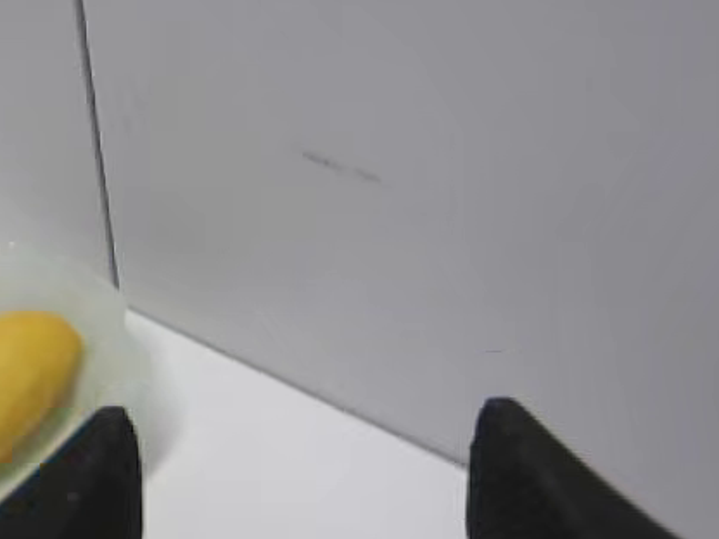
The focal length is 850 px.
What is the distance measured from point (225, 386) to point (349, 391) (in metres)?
0.07

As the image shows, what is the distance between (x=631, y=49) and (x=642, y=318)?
0.372 feet

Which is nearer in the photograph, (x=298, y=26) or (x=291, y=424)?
(x=298, y=26)

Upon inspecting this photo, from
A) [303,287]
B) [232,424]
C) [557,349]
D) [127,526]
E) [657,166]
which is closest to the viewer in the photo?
[127,526]

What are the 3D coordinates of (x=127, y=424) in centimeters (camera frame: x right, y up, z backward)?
(-3.1, -2.0, -11.0)

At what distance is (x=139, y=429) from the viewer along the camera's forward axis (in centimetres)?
45.3

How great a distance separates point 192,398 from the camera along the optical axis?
0.47 meters

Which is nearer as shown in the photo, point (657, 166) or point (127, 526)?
point (127, 526)

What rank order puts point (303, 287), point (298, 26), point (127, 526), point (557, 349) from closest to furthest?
point (127, 526) < point (298, 26) < point (557, 349) < point (303, 287)

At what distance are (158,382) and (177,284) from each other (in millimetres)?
58

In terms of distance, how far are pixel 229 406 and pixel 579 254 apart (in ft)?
0.73

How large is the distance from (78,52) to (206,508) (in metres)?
0.23

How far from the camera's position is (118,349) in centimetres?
43.9

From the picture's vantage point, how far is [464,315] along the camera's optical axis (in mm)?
388

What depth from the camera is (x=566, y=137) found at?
311 mm

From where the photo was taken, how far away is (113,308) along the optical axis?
0.45m

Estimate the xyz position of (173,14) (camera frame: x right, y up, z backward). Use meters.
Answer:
(-0.078, 0.107, -0.358)

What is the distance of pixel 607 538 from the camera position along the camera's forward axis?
84 mm

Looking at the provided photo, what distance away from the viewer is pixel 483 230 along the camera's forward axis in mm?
353

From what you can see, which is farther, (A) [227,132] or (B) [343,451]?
(B) [343,451]

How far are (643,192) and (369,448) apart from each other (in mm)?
217

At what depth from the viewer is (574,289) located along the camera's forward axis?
0.35 metres

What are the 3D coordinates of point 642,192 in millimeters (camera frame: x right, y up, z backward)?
(101, 27, -311)
